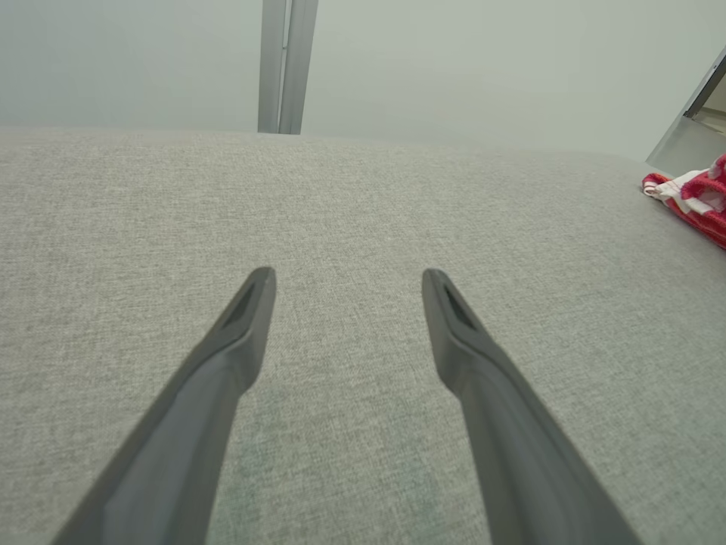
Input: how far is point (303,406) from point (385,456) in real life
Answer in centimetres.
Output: 3 cm
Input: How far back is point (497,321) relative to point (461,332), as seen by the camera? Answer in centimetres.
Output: 11 cm
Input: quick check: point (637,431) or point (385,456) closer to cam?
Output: point (385,456)
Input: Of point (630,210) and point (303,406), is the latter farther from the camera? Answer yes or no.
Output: no
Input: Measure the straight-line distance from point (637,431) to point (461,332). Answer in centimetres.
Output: 14 cm
